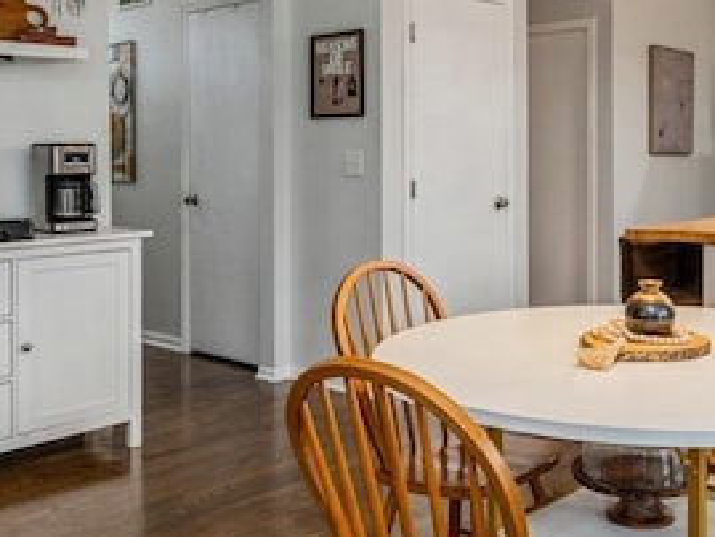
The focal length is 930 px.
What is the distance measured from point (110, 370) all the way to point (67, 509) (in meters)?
0.67

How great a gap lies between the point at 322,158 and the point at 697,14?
10.9 ft

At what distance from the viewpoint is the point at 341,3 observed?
446 centimetres

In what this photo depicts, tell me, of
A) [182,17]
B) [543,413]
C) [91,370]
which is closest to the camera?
[543,413]

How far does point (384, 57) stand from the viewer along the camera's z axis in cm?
427

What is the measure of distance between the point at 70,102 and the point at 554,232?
323 cm

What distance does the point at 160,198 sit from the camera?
18.7 feet

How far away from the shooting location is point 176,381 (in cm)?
494

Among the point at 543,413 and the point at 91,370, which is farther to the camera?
the point at 91,370

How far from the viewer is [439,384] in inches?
67.7

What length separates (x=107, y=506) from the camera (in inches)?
129

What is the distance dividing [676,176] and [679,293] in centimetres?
293

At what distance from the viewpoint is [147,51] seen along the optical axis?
224 inches

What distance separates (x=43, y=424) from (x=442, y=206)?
2046mm

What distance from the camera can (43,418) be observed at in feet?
12.0

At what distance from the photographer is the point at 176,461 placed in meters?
3.70

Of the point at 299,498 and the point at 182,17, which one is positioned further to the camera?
the point at 182,17

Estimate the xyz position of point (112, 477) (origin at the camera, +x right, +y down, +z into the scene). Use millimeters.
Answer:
(-855, 728, 3570)

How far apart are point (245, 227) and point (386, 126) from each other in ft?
3.73

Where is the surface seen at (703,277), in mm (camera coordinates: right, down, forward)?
(1227, 33, 3204)

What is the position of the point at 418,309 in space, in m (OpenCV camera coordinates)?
(0.30, 0.18, 4.43)

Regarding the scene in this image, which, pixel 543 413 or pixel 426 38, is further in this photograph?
pixel 426 38

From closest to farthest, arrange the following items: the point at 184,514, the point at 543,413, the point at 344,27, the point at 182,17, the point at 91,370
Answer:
the point at 543,413, the point at 184,514, the point at 91,370, the point at 344,27, the point at 182,17
